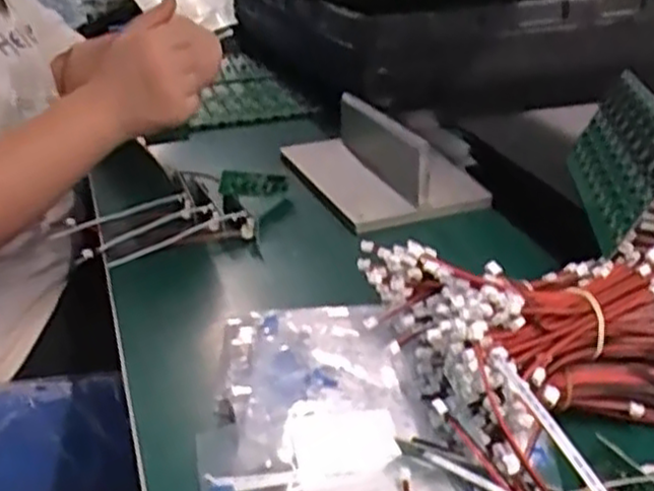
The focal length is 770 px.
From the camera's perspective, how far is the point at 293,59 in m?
1.012

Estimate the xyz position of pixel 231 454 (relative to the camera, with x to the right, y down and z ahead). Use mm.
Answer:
(-48, 105, 384)

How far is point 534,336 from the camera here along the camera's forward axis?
1.233 ft

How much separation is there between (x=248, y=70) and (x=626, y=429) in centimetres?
80.6

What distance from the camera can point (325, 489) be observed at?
0.375 meters

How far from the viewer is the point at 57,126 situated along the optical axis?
60.1 centimetres

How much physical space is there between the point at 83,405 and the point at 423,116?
1.491 feet

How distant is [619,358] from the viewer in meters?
0.401

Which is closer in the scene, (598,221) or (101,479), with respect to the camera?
(598,221)

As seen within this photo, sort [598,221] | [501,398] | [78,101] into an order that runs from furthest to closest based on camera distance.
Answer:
[78,101], [598,221], [501,398]

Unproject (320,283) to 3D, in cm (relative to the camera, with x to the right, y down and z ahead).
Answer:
(-0.5, 3.2, 63.9)

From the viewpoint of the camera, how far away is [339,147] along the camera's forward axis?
75.5 cm

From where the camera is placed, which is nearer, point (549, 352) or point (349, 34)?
point (549, 352)

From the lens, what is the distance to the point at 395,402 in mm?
418

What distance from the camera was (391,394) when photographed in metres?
0.422

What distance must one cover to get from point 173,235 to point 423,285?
0.848 ft

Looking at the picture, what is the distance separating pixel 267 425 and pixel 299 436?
0.017m

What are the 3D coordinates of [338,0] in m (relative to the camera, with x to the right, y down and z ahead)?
(0.013, -0.279, 0.873)

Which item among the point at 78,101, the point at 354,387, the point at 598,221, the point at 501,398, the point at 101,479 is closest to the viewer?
the point at 501,398

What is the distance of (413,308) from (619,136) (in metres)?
0.219

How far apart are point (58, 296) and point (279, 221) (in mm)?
286

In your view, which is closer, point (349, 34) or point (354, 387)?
point (354, 387)

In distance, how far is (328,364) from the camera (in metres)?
0.428
